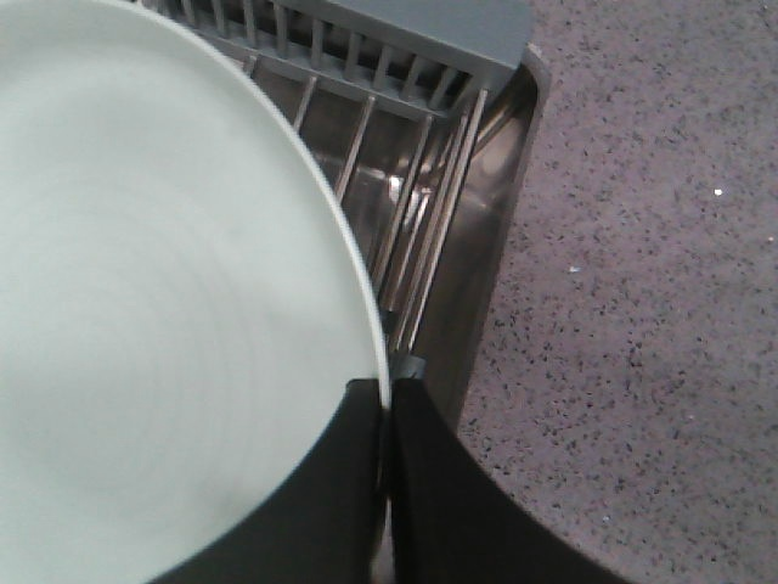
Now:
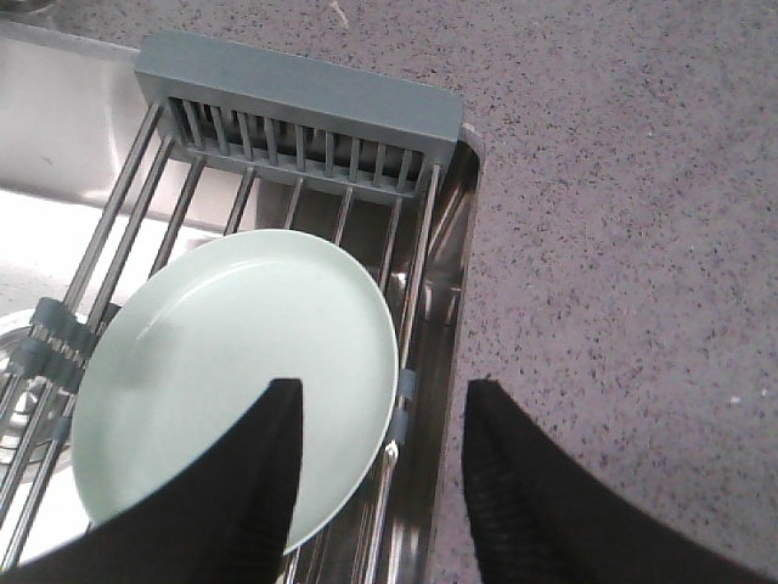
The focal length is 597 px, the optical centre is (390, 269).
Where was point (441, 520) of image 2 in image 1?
hidden
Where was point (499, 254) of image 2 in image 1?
[545, 226]
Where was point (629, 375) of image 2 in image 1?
[668, 387]
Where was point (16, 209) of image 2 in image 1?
out of view
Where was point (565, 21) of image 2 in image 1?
out of view
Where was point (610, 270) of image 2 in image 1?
[672, 259]
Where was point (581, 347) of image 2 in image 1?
[621, 350]
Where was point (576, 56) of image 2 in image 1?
out of view
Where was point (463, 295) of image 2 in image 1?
[496, 272]
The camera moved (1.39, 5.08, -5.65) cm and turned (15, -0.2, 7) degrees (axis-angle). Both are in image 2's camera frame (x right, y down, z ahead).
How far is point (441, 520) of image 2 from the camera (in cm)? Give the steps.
Same point in image 1: hidden, so can't triangulate
Depth by eye ≈ 26.5 cm
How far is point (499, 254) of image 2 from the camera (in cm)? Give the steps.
Same point in image 1: (545, 226)
Lens distortion: small
Without the rotation = (545, 226) rotated by (-15, 0.2, -7) degrees = (552, 364)
Shift in y = 364 - 254 = 110 px
Pixels from centre = 364 - 269 = 95 px
Depth = (focal length · move down - pixels from centre · move ahead) / shift = (597 · 5.08 - 95 · (-5.65)) / 110 = (3032.76 - (-536.75)) / 110 = 3569.51 / 110 = 32.5 cm
